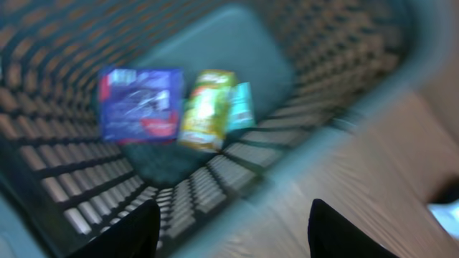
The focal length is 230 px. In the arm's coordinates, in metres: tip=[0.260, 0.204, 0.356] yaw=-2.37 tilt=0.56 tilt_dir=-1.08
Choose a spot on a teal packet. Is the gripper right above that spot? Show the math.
Teal packet: at (241, 121)
Going straight down, the gripper lands at: (197, 162)
Error right in the image ≈ 0.076 m
Error up in the image ≈ 0.077 m
Image right, in the arm's axes = (cos(yaw), sin(yaw)) = (cos(-2.37), sin(-2.37)) = (-0.717, -0.697)
Image up, in the arm's axes = (-sin(yaw), cos(yaw)) = (0.697, -0.717)
Move = error right × image right + error up × image up = 0.076 × (-0.717, -0.697) + 0.077 × (0.697, -0.717) = (-0.001, -0.108) m
Target = tip + move = (0.260, 0.204) + (-0.001, -0.108) = (0.259, 0.096) m
Length of the move = √((-0.001)² + (-0.108)²) = 0.108 m
Lined up (within 0.02 m)? 0.108 ≥ 0.02, so no
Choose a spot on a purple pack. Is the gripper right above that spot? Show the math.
Purple pack: at (139, 92)
Going straight down, the gripper lands at: (197, 162)
Error right in the image ≈ -0.097 m
Error up in the image ≈ 0.114 m
Image right, in the arm's axes = (cos(yaw), sin(yaw)) = (cos(-2.37), sin(-2.37)) = (-0.717, -0.697)
Image up, in the arm's axes = (-sin(yaw), cos(yaw)) = (0.697, -0.717)
Move = error right × image right + error up × image up = -0.097 × (-0.717, -0.697) + 0.114 × (0.697, -0.717) = (0.149, -0.014) m
Target = tip + move = (0.260, 0.204) + (0.149, -0.014) = (0.409, 0.190) m
Length of the move = √(0.149² + (-0.014)²) = 0.150 m
Lined up (within 0.02 m)? 0.150 ≥ 0.02, so no
